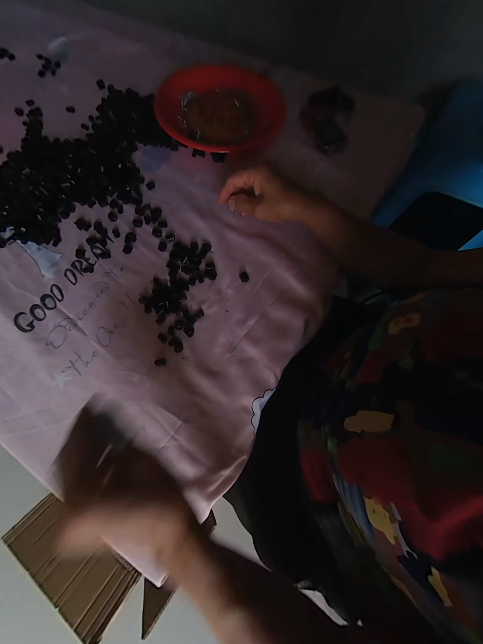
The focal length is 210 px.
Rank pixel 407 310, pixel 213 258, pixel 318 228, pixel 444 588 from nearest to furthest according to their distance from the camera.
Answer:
1. pixel 444 588
2. pixel 407 310
3. pixel 318 228
4. pixel 213 258

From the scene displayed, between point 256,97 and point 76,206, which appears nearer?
point 76,206

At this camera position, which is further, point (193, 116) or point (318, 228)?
point (193, 116)

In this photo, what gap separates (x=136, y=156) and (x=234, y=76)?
0.938ft

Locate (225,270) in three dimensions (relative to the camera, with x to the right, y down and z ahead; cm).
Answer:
(-2.7, -8.5, 34.8)

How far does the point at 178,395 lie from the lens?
11.41 inches

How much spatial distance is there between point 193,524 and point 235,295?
0.867 ft

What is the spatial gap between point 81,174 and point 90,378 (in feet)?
1.208

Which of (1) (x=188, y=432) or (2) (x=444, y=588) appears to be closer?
(2) (x=444, y=588)

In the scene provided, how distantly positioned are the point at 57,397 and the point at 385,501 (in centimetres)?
38.7

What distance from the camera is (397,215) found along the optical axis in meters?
0.553

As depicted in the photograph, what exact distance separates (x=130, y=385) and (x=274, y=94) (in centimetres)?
63.0

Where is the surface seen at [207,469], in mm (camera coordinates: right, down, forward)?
(-42, 184, 261)

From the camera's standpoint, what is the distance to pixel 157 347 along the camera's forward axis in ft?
1.017

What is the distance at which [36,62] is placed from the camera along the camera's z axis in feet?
1.679

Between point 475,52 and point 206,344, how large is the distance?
1037 millimetres

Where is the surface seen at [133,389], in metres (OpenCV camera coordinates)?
(-0.151, 0.094, 0.294)

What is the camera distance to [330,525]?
0.721 ft

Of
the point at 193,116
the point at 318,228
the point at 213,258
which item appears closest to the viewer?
the point at 318,228

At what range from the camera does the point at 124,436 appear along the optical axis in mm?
193

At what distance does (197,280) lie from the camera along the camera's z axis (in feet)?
1.118

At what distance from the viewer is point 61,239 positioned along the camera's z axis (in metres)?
0.371

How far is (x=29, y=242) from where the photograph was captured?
1.203 feet
